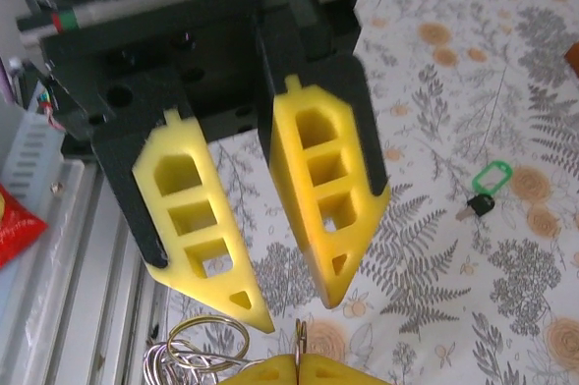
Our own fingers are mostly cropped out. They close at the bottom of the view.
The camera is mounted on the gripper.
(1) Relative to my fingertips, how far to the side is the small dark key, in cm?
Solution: 17.0 centimetres to the right
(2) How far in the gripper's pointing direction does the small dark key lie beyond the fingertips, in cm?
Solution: approximately 24.5 centimetres
